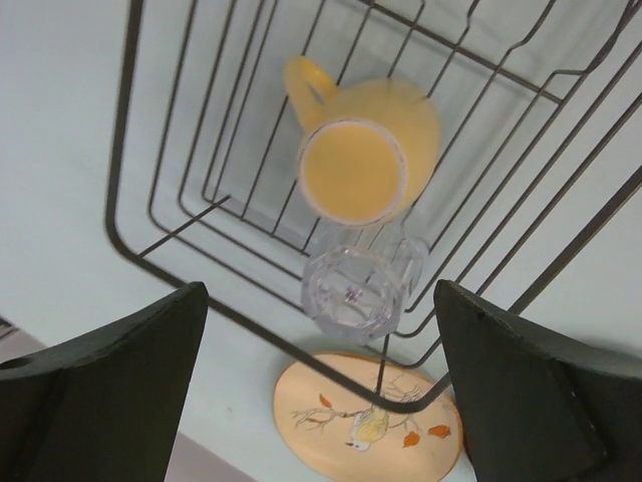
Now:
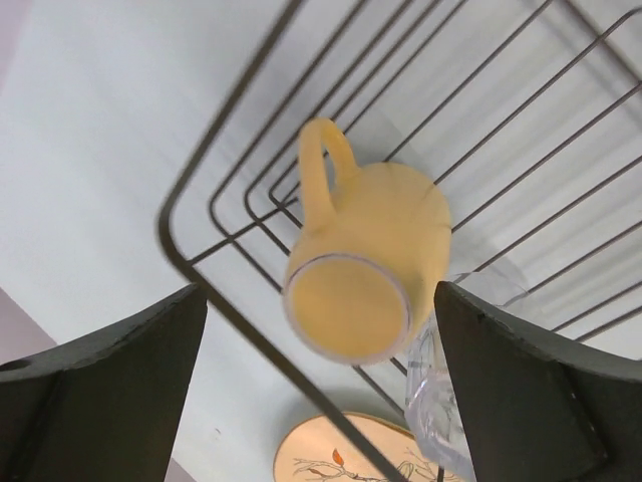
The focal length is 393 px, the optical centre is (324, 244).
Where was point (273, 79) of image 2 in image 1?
[167, 101]
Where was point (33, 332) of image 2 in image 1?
hidden
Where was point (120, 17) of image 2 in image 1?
[51, 91]
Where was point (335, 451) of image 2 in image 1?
[320, 395]
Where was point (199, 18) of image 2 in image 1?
[103, 74]
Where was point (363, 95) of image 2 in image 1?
[230, 92]
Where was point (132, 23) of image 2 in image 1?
[60, 92]
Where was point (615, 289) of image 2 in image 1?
[466, 181]
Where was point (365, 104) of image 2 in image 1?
[234, 98]
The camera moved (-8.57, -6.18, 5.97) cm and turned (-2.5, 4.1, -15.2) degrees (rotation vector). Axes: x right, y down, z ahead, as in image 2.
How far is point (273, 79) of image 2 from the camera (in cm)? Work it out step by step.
Match in image 1: (167, 101)
Lens distortion: small
With the camera's turn undone = (167, 101) rotated by (2.5, -4.1, 15.2) degrees = (178, 35)
Parallax in x = 178 − 273 = -95 px
Pixels from centre = 178 − 324 = -146 px
Depth = (focal length × move right − pixels from centre × move ahead) / parallax = (393 × (-8.57) − (-146) × 5.97) / (-95) = (-3368.01 − (-871.62)) / (-95) = -2496.39 / (-95) = 26.3 cm
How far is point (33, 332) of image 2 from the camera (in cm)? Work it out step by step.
Match in image 1: hidden, so can't triangulate
Depth ≈ 50.8 cm
